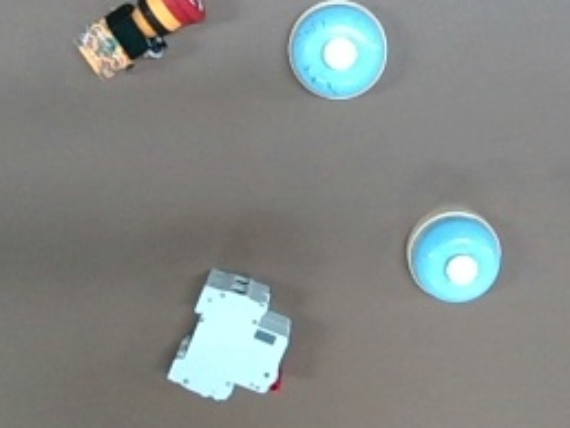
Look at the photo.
Tell me the distance from the camera to the spot at <489, 323>. Measure in mm. -> 597 millimetres, roughly.
How much distance lies between the spot at <312, 80> and the spot at <489, 323>, point to point, in mm? -> I get 214 millimetres.
What's the depth of the spot at <98, 327> in this frame, in mm? -> It's about 617 millimetres away.
How far off is the spot at <312, 80> from whoever took this picture, in mm? -> Estimated at 533 millimetres.
